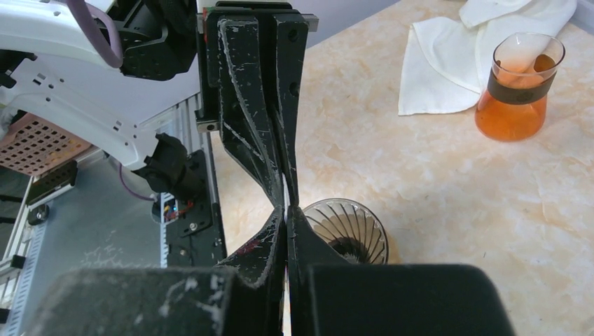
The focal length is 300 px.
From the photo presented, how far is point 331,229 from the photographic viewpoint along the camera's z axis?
0.346m

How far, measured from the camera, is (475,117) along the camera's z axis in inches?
18.96

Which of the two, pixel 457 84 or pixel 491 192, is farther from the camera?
pixel 457 84

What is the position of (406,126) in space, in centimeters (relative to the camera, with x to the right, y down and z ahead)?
(19.1, -7.6, 52.7)

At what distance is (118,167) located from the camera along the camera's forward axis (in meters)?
0.766

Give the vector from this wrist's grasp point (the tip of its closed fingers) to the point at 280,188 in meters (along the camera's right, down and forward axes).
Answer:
(-0.007, -0.008, 0.048)

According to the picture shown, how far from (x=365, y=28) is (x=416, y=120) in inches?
12.00

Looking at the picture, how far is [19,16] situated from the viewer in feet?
0.960

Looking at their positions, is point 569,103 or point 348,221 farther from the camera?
point 569,103

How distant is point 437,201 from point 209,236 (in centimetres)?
39.1

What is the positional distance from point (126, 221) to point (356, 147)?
51.2 centimetres

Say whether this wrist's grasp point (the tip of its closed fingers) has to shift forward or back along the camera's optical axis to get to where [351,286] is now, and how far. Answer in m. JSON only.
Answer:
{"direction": "back", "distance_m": 0.117}

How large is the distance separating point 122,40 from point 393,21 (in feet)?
1.974

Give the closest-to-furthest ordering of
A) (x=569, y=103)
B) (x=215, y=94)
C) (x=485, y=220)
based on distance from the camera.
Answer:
(x=215, y=94) < (x=485, y=220) < (x=569, y=103)

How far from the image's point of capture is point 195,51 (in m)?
0.280

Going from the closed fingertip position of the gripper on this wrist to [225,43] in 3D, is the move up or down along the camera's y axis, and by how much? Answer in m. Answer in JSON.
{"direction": "up", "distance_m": 0.092}

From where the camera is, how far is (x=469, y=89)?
515mm

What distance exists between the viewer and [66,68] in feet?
2.211

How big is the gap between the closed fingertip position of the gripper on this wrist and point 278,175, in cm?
5.1

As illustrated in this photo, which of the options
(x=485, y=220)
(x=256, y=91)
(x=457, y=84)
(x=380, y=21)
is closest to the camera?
(x=256, y=91)

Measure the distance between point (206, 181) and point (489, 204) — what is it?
1.644ft

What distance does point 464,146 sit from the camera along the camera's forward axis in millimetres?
470

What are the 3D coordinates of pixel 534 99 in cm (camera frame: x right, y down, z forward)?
(30.6, -9.2, 38.6)

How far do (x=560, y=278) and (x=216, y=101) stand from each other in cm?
42.5

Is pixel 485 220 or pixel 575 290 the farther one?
pixel 485 220

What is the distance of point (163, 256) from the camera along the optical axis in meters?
0.567

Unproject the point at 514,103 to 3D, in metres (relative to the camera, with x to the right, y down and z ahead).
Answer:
(0.288, -0.089, 0.397)
